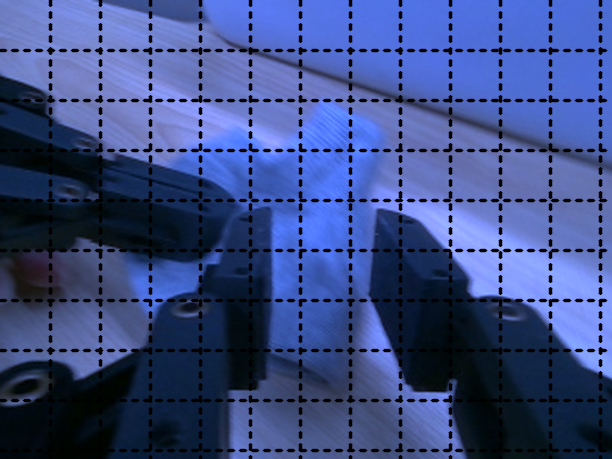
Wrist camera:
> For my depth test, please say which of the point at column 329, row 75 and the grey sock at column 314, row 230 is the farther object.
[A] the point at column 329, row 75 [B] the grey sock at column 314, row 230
[A]
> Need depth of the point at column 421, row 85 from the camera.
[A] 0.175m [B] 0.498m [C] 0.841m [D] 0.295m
[A]
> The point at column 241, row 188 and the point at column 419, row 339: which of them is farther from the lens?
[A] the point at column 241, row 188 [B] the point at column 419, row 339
[A]
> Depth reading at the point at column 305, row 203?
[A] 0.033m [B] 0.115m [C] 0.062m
[B]
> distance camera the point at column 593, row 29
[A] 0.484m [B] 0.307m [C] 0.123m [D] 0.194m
[C]
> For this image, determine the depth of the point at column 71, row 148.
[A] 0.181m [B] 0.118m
[B]
